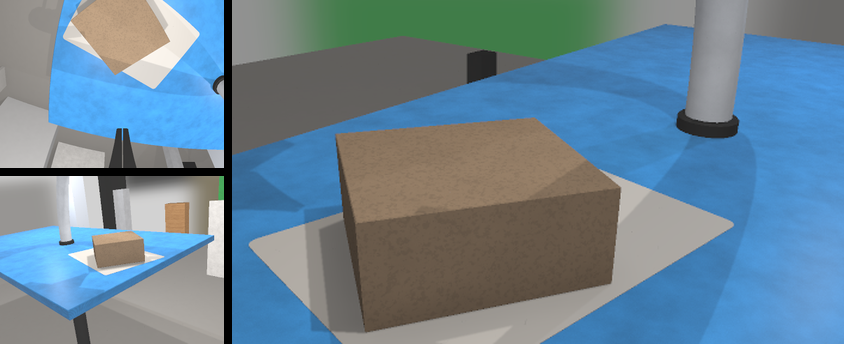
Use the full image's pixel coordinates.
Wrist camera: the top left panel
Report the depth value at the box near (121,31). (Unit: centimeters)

36.4 cm

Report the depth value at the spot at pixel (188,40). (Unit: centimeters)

45.0 cm

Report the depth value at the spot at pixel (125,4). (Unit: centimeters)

32.6 cm

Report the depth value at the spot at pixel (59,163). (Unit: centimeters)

191.8 cm

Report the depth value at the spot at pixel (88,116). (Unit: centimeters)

64.6 cm

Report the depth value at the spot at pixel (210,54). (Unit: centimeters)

47.0 cm

